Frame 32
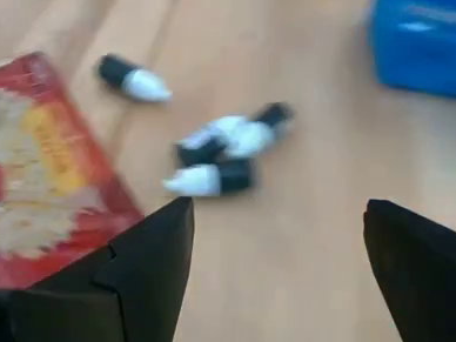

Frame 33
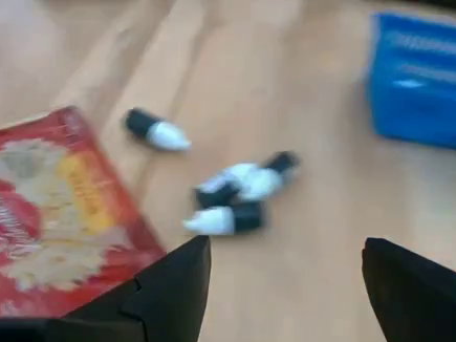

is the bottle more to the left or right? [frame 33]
left
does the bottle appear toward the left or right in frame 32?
left
